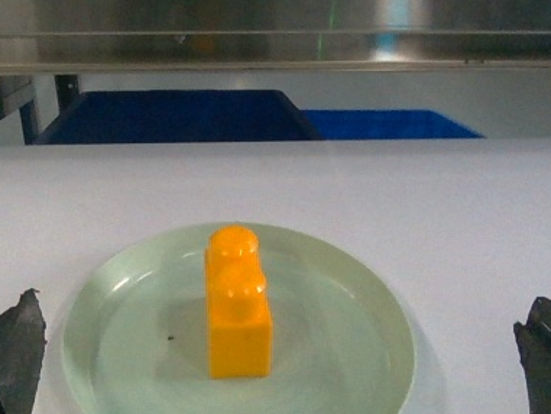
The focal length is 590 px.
Query: Where along the depth axis is the green plate near (x=359, y=403), counting from the camera?
A) 50 centimeters B) 28 centimeters C) 89 centimeters D) 158 centimeters
Result: B)
Query: Of the yellow block near (x=239, y=300) and the surface at (x=292, y=200), which sits deeper in the scene?
A) the yellow block near (x=239, y=300) B) the surface at (x=292, y=200)
Result: B)
Query: If you measured from the camera, would the surface at (x=295, y=128) or the surface at (x=175, y=233) be closer?
A) the surface at (x=175, y=233) B) the surface at (x=295, y=128)
Result: A)
Query: is the camera less than 80 centimeters away from the surface at (x=41, y=230)
A) No B) Yes
Result: B)
Query: depth from camera for the surface at (x=362, y=358)
A) 31 centimeters B) 16 centimeters C) 59 centimeters
Result: A)
Query: Which is the more distant of the surface at (x=506, y=25) and the surface at (x=404, y=317)?
A) the surface at (x=404, y=317) B) the surface at (x=506, y=25)
Result: B)
Query: Using depth, how far is the surface at (x=41, y=230) from the surface at (x=175, y=233)?
A) 11 centimeters B) 18 centimeters
Result: A)
